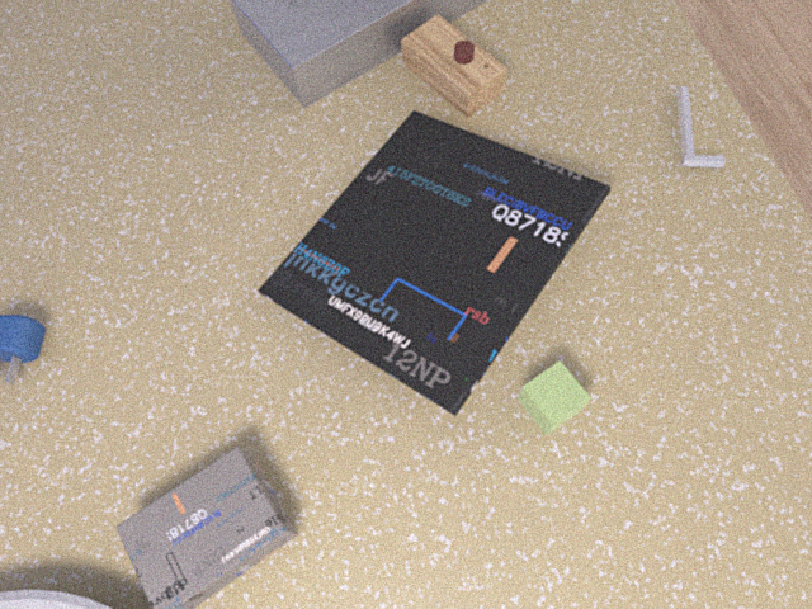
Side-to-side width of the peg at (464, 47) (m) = 0.015
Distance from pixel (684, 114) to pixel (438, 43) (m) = 0.183
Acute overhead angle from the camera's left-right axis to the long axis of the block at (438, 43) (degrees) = 49
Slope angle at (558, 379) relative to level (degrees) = 0
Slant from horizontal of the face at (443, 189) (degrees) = 9
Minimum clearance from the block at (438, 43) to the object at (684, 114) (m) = 0.124
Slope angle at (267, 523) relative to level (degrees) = 0
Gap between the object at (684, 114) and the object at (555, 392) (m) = 0.177
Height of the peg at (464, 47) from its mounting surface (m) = 0.008
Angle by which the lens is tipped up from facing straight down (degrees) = 24
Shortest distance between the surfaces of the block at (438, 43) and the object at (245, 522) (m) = 0.279
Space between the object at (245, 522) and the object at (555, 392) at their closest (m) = 0.148
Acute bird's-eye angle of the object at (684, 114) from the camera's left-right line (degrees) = 84
